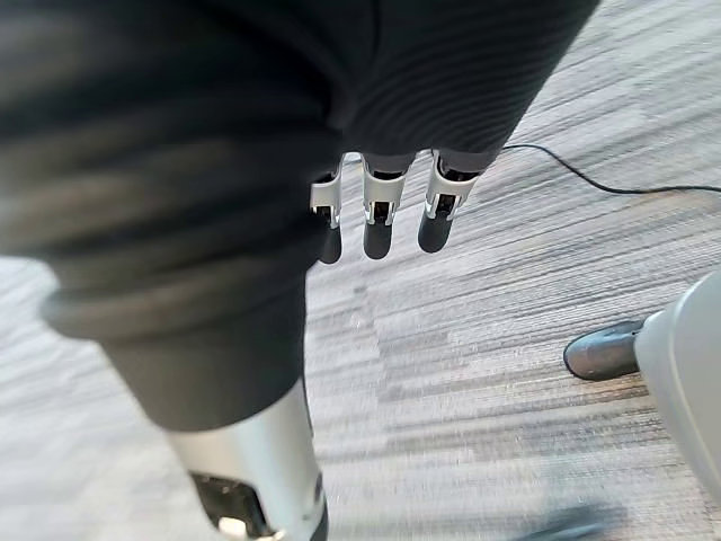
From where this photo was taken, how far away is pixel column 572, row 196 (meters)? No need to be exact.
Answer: About 0.55 m
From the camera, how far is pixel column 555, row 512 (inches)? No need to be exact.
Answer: About 19 in
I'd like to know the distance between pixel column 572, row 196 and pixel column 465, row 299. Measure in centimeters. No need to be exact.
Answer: About 24 cm
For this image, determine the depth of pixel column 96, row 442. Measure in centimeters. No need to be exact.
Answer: About 88 cm
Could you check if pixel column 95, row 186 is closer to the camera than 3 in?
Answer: Yep
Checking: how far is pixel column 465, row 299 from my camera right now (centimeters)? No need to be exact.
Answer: About 58 cm
